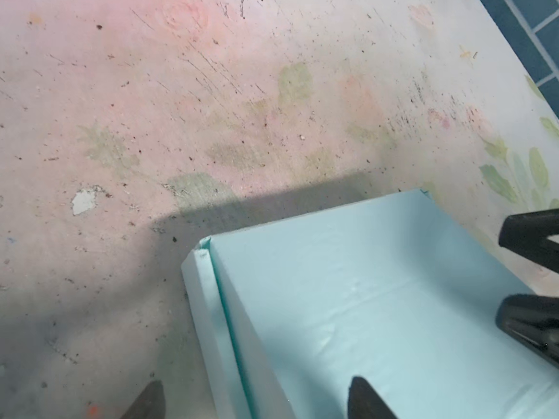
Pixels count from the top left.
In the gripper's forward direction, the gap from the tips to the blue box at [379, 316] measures 0.034 m.
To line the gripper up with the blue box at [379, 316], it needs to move 0.051 m right.
